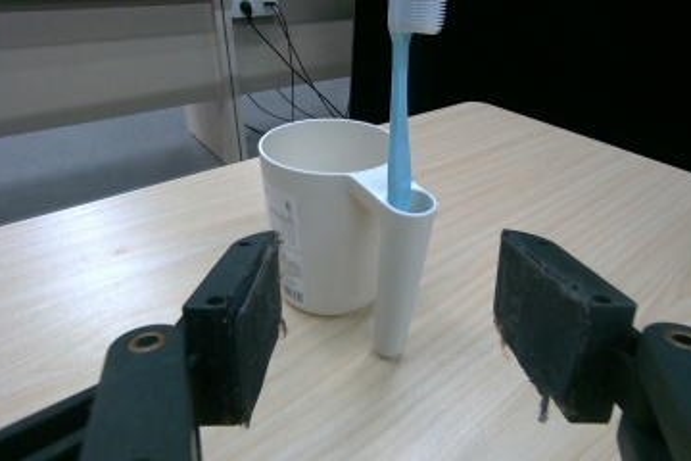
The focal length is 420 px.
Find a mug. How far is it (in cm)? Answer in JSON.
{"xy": [352, 241], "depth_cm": 21.6}
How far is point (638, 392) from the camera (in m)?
0.064
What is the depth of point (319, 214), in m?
0.206
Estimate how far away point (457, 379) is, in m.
0.221
